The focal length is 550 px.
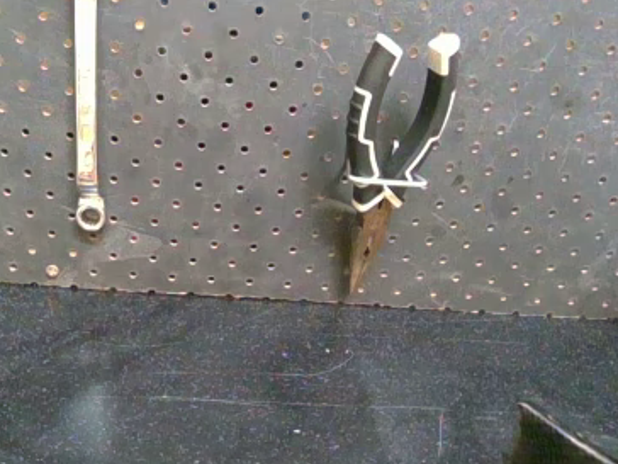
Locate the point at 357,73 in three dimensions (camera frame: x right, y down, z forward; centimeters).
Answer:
(2.7, -9.2, 32.7)

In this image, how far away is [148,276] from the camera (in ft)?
1.18

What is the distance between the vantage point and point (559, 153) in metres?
0.37

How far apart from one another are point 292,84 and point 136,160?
4.07 inches

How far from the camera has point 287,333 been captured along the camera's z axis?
0.35 meters

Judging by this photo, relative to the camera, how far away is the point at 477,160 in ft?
1.19

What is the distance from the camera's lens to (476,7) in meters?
0.32

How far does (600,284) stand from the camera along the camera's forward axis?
1.365ft

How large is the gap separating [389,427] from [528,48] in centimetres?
22.9

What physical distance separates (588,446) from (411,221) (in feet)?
0.97

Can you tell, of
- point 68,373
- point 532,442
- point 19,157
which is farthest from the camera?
point 19,157

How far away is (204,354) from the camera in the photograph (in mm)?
323

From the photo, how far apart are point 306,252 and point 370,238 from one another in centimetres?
4.3

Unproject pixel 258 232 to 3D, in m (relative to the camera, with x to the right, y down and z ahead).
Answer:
(-0.033, 0.000, 0.359)

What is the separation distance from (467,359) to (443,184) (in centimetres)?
11.3

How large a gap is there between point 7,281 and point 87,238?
0.210ft

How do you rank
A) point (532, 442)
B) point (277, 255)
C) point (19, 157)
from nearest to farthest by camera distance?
point (532, 442)
point (19, 157)
point (277, 255)

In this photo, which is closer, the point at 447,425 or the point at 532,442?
the point at 532,442

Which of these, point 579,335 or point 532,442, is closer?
point 532,442

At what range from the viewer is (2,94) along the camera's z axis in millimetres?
293

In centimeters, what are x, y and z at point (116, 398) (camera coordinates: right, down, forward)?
(-10.3, 8.9, 28.1)

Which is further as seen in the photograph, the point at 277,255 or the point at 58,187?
the point at 277,255

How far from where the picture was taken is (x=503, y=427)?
32.4cm
